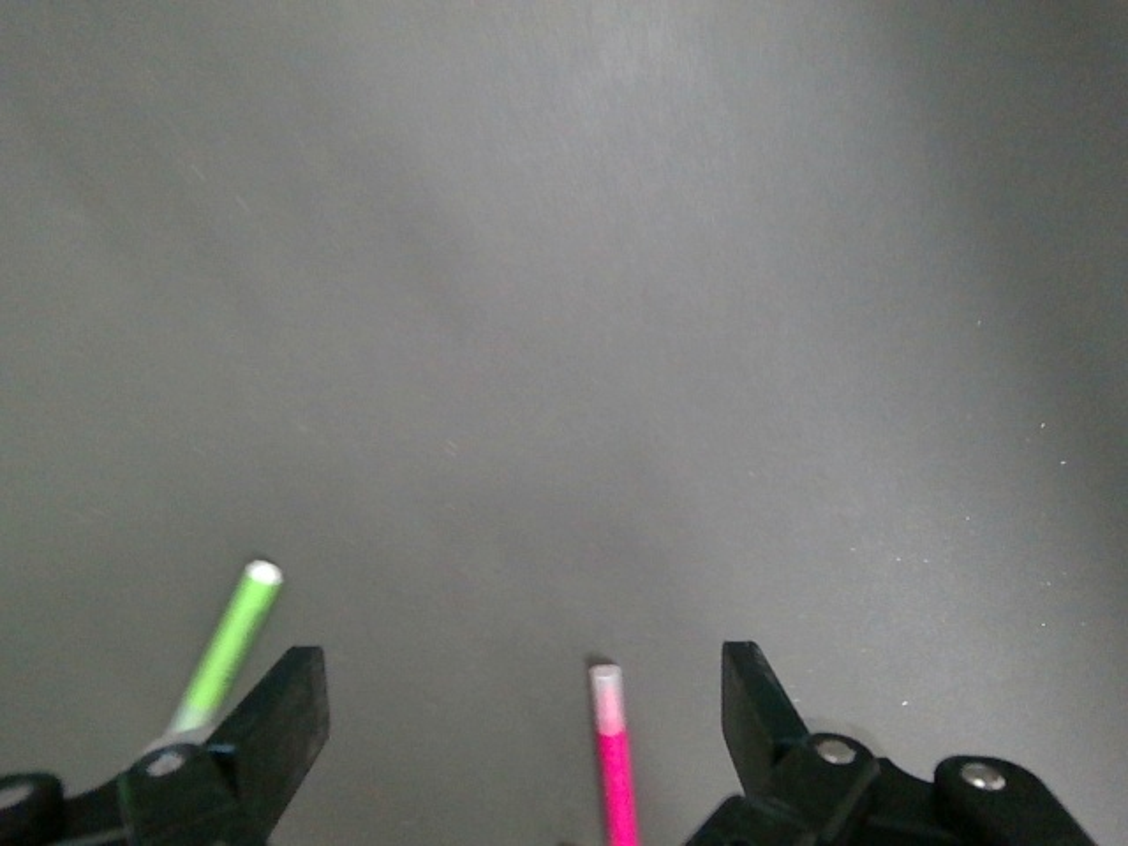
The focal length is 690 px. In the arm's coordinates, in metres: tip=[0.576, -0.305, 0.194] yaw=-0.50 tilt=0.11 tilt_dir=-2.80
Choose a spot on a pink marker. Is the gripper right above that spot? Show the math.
Pink marker: pixel (605, 677)
Where the gripper would land: (576, 485)
Offset right in the picture ≈ 0.013 m
Offset up in the picture ≈ -0.108 m
Picture right, in the arm's axes = (cos(yaw), sin(yaw)) = (cos(-0.50), sin(-0.50)) = (0.878, -0.479)
Picture up, in the arm's axes = (-sin(yaw), cos(yaw)) = (0.479, 0.878)
Move = offset right × picture right + offset up × picture up = 0.013 × (0.878, -0.479) + (-0.108) × (0.479, 0.878) = (-0.040, -0.101) m
New position = tip + move = (0.576, -0.305) + (-0.040, -0.101) = (0.536, -0.406) m
Distance to move = √((-0.040)² + (-0.101)²) = 0.109 m
Lined up (within 0.02 m)? 0.109 ≥ 0.02, so no
